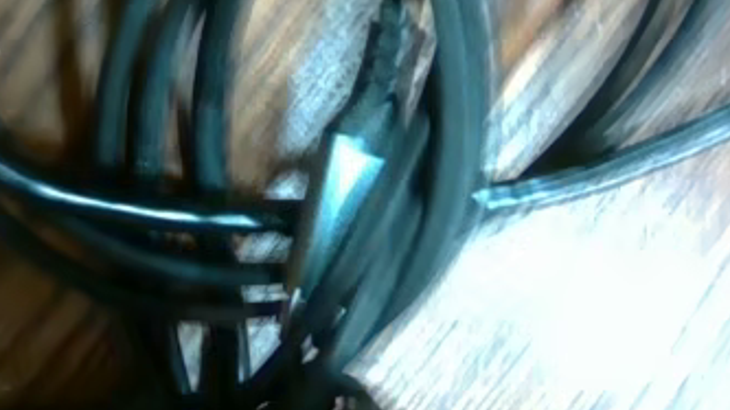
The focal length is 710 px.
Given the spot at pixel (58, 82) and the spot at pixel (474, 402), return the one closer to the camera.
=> the spot at pixel (58, 82)
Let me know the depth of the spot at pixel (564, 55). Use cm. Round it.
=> approximately 12 cm
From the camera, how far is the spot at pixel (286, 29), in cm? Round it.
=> approximately 9 cm
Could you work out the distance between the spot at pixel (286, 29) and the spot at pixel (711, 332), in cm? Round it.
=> approximately 13 cm
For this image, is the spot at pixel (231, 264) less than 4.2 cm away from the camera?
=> no
